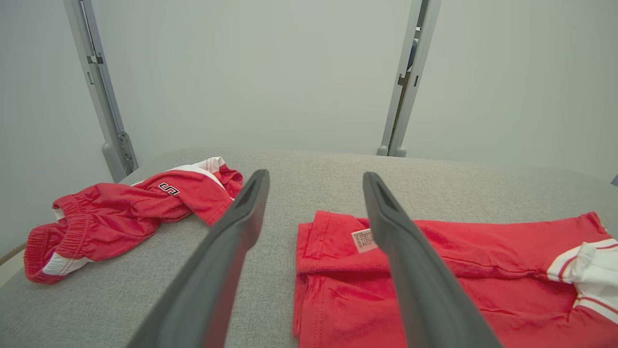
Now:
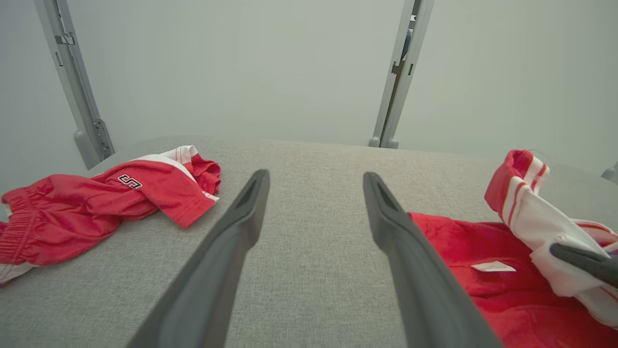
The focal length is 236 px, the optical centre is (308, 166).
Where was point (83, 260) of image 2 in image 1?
[130, 256]
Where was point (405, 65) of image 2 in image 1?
[411, 77]
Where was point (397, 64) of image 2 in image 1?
[403, 76]
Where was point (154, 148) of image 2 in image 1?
[181, 158]
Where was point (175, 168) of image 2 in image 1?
[206, 177]
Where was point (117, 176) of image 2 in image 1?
[157, 184]
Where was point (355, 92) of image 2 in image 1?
[363, 103]
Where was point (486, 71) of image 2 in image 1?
[490, 81]
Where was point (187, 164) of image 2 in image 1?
[216, 173]
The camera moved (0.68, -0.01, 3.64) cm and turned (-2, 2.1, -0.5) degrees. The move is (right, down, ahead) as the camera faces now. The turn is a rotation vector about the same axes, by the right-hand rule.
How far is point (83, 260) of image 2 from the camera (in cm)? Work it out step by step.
Same point in image 1: (130, 256)
Lens distortion: too large to triangulate
Depth by eye: about 21.4 cm
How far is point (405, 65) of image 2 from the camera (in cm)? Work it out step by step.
Same point in image 1: (411, 77)
Lens distortion: small
Corrected for the turn = (411, 77) rotated by (2, -2.1, 0.5) degrees = (403, 70)
Shift in y = 70 - 65 = 5 px, too small to triangulate
Depth by eye: about 75.4 cm
